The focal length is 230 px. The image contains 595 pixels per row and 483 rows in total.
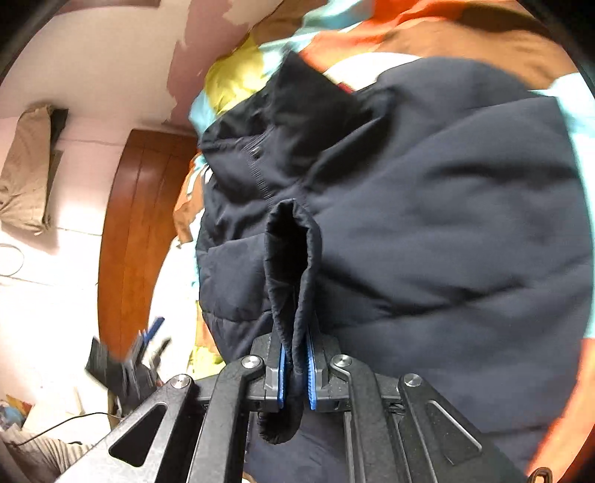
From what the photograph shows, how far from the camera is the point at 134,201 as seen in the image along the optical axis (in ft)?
3.311

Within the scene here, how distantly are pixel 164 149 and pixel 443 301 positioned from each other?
1.416 metres

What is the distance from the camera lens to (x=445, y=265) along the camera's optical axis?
0.118 metres

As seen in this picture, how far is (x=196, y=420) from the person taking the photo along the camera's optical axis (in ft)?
0.195

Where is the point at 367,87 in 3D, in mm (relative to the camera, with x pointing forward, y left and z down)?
(158, -65, -154)

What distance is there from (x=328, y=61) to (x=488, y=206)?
0.373 meters

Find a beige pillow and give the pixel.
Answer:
(25,167)

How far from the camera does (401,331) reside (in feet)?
0.461

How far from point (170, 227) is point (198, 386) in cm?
126.1

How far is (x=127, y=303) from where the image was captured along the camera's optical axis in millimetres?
1015

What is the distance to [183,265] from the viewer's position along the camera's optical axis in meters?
0.830

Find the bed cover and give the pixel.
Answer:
(409, 33)

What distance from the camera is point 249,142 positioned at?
0.898 feet

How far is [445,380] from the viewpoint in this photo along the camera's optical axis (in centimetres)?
11.2

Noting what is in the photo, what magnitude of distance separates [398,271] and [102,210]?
1406 mm

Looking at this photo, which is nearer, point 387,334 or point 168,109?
point 387,334

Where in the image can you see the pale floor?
(48, 316)

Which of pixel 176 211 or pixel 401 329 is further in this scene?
pixel 176 211

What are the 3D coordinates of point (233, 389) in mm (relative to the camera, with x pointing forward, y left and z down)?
(65, 20, 43)

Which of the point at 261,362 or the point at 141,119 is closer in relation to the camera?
the point at 261,362
